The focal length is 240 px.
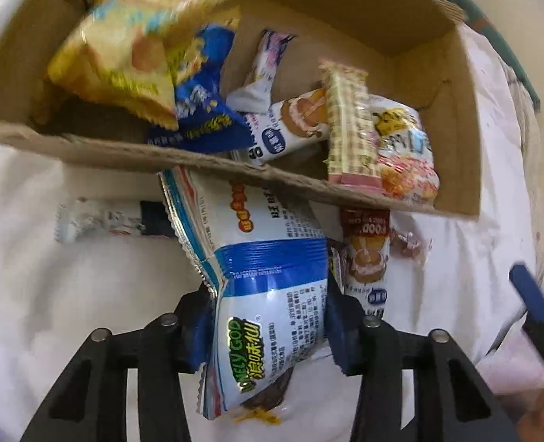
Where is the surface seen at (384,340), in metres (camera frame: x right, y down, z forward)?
(0.035, 0.037, 0.063)

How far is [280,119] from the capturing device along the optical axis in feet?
0.456

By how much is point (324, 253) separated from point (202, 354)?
0.205ft

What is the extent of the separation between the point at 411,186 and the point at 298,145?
8.3 centimetres

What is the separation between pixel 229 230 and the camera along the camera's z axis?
8.3 centimetres

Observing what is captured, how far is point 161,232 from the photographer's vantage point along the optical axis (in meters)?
0.125

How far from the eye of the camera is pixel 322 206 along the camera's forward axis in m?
0.169

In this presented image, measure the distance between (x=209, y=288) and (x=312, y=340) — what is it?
1.83 inches

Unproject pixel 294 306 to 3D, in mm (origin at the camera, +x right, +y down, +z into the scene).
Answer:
(8, 31, 84)

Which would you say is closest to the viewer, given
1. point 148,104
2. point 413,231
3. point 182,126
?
point 148,104

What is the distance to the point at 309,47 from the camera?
16.7 centimetres

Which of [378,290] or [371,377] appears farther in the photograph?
[378,290]

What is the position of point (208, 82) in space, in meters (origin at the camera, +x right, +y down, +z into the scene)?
(-0.034, -0.074, 0.112)

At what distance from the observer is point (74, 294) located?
0.338ft

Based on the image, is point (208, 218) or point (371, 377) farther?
point (208, 218)

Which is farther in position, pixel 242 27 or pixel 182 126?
pixel 242 27

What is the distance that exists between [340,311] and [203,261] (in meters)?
0.053

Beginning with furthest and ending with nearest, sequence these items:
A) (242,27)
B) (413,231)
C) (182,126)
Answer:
(413,231) → (242,27) → (182,126)

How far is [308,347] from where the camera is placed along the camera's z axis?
3.51 inches

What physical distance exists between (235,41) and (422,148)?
157 mm

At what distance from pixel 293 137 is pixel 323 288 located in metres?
0.092

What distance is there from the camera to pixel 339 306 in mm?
86

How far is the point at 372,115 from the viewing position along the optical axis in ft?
0.474
